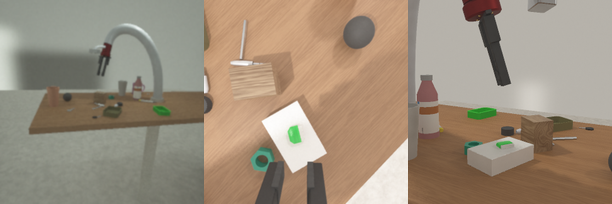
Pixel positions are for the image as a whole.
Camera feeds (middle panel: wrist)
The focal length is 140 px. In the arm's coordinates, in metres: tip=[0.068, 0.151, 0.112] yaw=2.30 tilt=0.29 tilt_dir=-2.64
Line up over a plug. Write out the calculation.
Plug: pixel (295, 134)
Going straight down, the gripper lands at: (296, 136)
Error right in the picture ≈ -0.001 m
Error up in the picture ≈ 0.003 m
Picture right, in the arm's axes = (cos(yaw), sin(yaw)) = (cos(2.30), sin(2.30)) = (-0.666, 0.746)
Picture up, in the arm's axes = (-sin(yaw), cos(yaw)) = (-0.746, -0.666)
Move = error right · picture right + error up · picture up = -0.001 · (-0.666, 0.746) + 0.003 · (-0.746, -0.666) = (-0.002, -0.003) m
New position = tip + move = (0.068, 0.151) + (-0.002, -0.003) = (0.066, 0.148) m
Distance to move = √((-0.002)² + (-0.003)²) = 0.004 m
Lined up before the move (within 0.02 m)? 0.004 < 0.02, so yes
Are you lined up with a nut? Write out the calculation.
Nut: pixel (261, 164)
Going straight down, the gripper lands at: (296, 136)
Error right in the picture ≈ -0.070 m
Error up in the picture ≈ -0.065 m
Picture right, in the arm's axes = (cos(yaw), sin(yaw)) = (cos(2.30), sin(2.30)) = (-0.666, 0.746)
Picture up, in the arm's axes = (-sin(yaw), cos(yaw)) = (-0.746, -0.666)
Move = error right · picture right + error up · picture up = -0.070 · (-0.666, 0.746) + (-0.065) · (-0.746, -0.666) = (0.095, -0.009) m
New position = tip + move = (0.068, 0.151) + (0.095, -0.009) = (0.163, 0.142) m
Distance to move = √(0.095² + (-0.009)²) = 0.095 m
Lined up (within 0.02 m)? 0.095 ≥ 0.02, so no
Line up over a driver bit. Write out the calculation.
Driver bit: pixel (243, 39)
Going straight down, the gripper lands at: (296, 136)
Error right in the picture ≈ -0.105 m
Error up in the picture ≈ 0.181 m
Picture right, in the arm's axes = (cos(yaw), sin(yaw)) = (cos(2.30), sin(2.30)) = (-0.666, 0.746)
Picture up, in the arm's axes = (-sin(yaw), cos(yaw)) = (-0.746, -0.666)
Move = error right · picture right + error up · picture up = -0.105 · (-0.666, 0.746) + 0.181 · (-0.746, -0.666) = (-0.065, -0.199) m
New position = tip + move = (0.068, 0.151) + (-0.065, -0.199) = (0.003, -0.048) m
Distance to move = √((-0.065)² + (-0.199)²) = 0.209 m
Lined up before the move (within 0.02 m)? 0.209 ≥ 0.02, so no
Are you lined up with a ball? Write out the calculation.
Ball: pixel (358, 32)
Going straight down, the gripper lands at: (296, 136)
Error right in the picture ≈ 0.105 m
Error up in the picture ≈ 0.182 m
Picture right, in the arm's axes = (cos(yaw), sin(yaw)) = (cos(2.30), sin(2.30)) = (-0.666, 0.746)
Picture up, in the arm's axes = (-sin(yaw), cos(yaw)) = (-0.746, -0.666)
Move = error right · picture right + error up · picture up = 0.105 · (-0.666, 0.746) + 0.182 · (-0.746, -0.666) = (-0.206, -0.043) m
New position = tip + move = (0.068, 0.151) + (-0.206, -0.043) = (-0.138, 0.108) m
Distance to move = √((-0.206)² + (-0.043)²) = 0.210 m
Lined up (within 0.02 m)? 0.210 ≥ 0.02, so no
